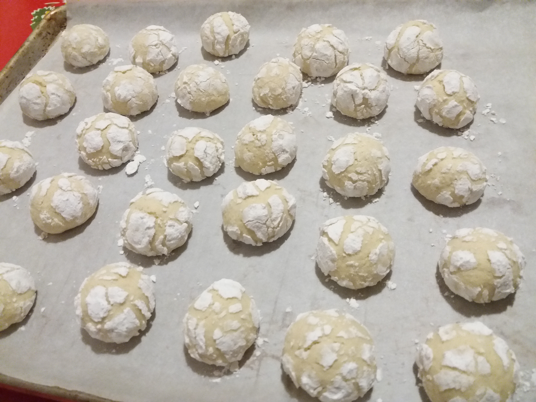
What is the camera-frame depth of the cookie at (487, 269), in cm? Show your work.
Opposite edges: (438, 263), (525, 263)
Real size parallel to the image plane ≈ 4.5 cm
Size in the image = 525 − 438 = 87 px
Focal length ≈ 430 px
Depth = focal length × real size / size in the image = 430 × 4.5 / 87 = 22.2 cm
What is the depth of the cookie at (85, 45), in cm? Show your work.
Opposite edges: (61, 47), (109, 47)
Real size parallel to the image plane ≈ 4.6 cm
Size in the image = 109 − 61 = 48 px
Depth = focal length × real size / size in the image = 430 × 4.6 / 48 = 41.2 cm
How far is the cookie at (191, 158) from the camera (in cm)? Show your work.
Opposite edges: (166, 154), (224, 154)
Real size parallel to the image plane ≈ 4.1 cm
Size in the image = 224 − 166 = 58 px
Depth = focal length × real size / size in the image = 430 × 4.1 / 58 = 30.4 cm
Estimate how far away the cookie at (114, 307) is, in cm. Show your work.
Opposite edges: (120, 261), (119, 343)
Real size parallel to the image plane ≈ 4.5 cm
Size in the image = √((120 − 119)² + (343 − 261)²) = 82 px
Depth = focal length × real size / size in the image = 430 × 4.5 / 82 = 23.6 cm
